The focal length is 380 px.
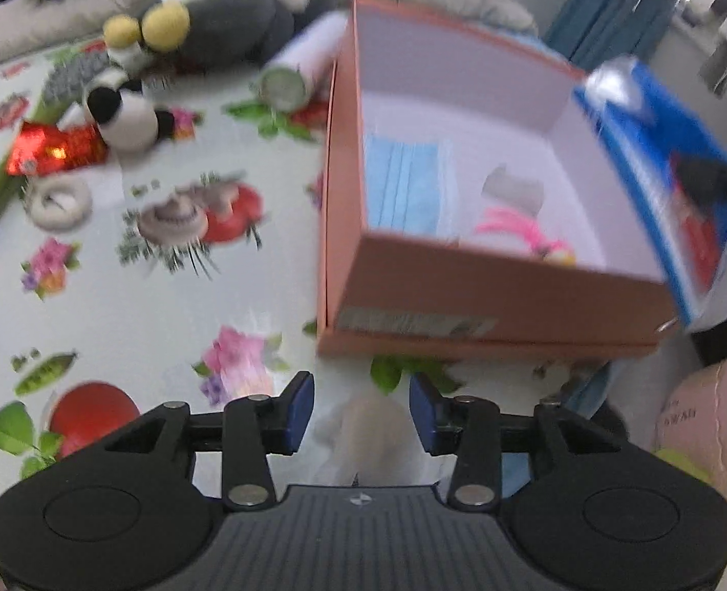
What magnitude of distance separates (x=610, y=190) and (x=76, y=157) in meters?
0.536

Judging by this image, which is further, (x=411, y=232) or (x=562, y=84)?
(x=562, y=84)

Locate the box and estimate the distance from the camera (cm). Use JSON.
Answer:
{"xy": [466, 298], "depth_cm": 18.9}

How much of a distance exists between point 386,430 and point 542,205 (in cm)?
30.1

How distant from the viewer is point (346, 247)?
17.5 centimetres

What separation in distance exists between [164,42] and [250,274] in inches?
10.12

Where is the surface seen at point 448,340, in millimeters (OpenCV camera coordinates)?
(53, 28, 233)

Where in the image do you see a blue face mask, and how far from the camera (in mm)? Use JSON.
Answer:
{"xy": [405, 186], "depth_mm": 327}

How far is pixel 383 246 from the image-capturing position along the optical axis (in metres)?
0.151

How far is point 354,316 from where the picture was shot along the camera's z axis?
20.2 cm

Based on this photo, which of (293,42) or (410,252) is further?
(293,42)

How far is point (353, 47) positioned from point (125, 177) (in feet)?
0.718

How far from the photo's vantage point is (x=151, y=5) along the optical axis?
11.60 inches

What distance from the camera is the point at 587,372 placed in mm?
285

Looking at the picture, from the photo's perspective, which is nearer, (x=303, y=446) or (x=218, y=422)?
(x=218, y=422)

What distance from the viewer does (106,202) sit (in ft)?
0.850

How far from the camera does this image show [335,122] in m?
0.284

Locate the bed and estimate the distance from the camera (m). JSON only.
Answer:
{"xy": [108, 288], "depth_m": 0.229}

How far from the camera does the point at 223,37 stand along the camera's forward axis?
1.013ft

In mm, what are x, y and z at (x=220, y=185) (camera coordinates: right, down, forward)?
(-119, -92, 297)
